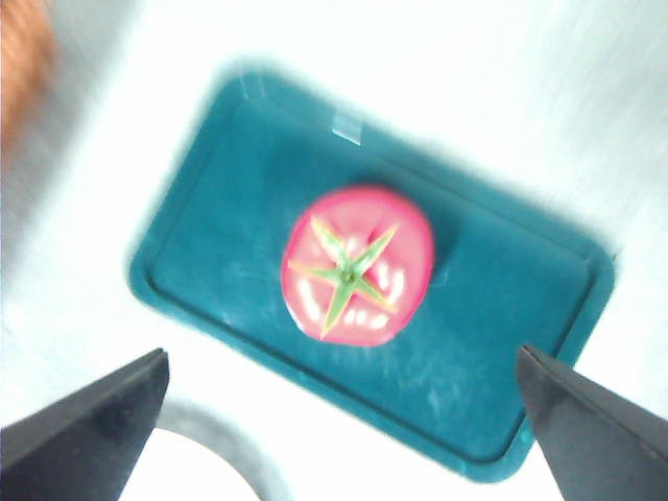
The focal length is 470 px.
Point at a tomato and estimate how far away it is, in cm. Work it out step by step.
Location: (358, 258)
Endpoints: (340, 342), (374, 187)
Span in pixels = sqrt((374 - 340)^2 + (342 - 187)^2) = 159 px
Real span: about 7.7 cm
Depth = focal length * real span / span in pixels = 470 * 7.7 / 159 = 22.8 cm
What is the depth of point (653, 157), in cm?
27.7
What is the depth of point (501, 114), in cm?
27.8
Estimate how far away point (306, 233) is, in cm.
22.0
